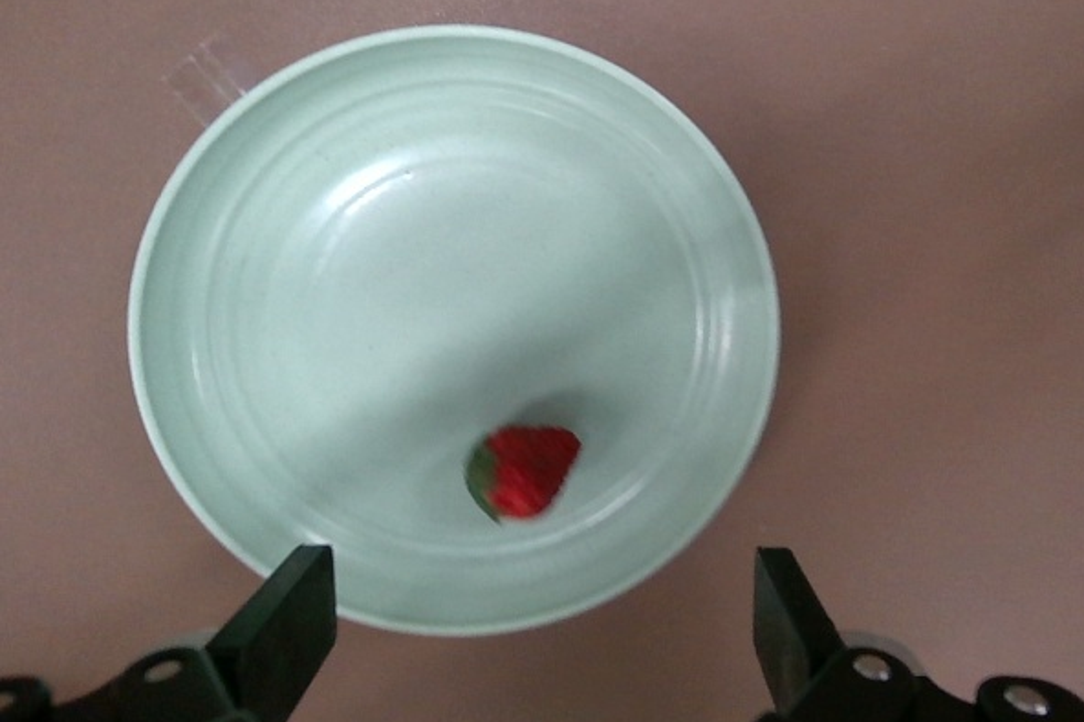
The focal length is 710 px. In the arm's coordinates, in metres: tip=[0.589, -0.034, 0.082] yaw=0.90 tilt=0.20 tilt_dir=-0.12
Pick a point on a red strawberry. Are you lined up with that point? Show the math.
Red strawberry: pixel (515, 473)
Going straight down, the gripper lands at: (534, 410)
Gap right in the picture ≈ -0.008 m
Gap up in the picture ≈ -0.010 m
Picture right, in the arm's axes = (cos(yaw), sin(yaw)) = (cos(0.90), sin(0.90)) = (0.622, 0.783)
Picture up, in the arm's axes = (-sin(yaw), cos(yaw)) = (-0.783, 0.622)
Move = gap right * picture right + gap up * picture up = -0.008 * (0.622, 0.783) + (-0.010) * (-0.783, 0.622) = (0.003, -0.012) m
Goal = tip + move = (0.589, -0.034) + (0.003, -0.012) = (0.592, -0.046) m
Length of the move = sqrt(0.003^2 + (-0.012)^2) = 0.012 m
Lined up (within 0.02 m)? 0.012 < 0.02, so yes
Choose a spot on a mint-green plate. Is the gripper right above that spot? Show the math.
Mint-green plate: pixel (445, 235)
Going straight down, the gripper lands at: (534, 410)
Gap right in the picture ≈ -0.026 m
Gap up in the picture ≈ 0.062 m
Picture right, in the arm's axes = (cos(yaw), sin(yaw)) = (cos(0.90), sin(0.90)) = (0.622, 0.783)
Picture up, in the arm's axes = (-sin(yaw), cos(yaw)) = (-0.783, 0.622)
Move = gap right * picture right + gap up * picture up = -0.026 * (0.622, 0.783) + 0.062 * (-0.783, 0.622) = (-0.065, 0.018) m
Goal = tip + move = (0.589, -0.034) + (-0.065, 0.018) = (0.524, -0.016) m
Length of the move = sqrt((-0.065)^2 + 0.018^2) = 0.067 m
Lined up (within 0.02 m)? 0.067 >= 0.02, so no
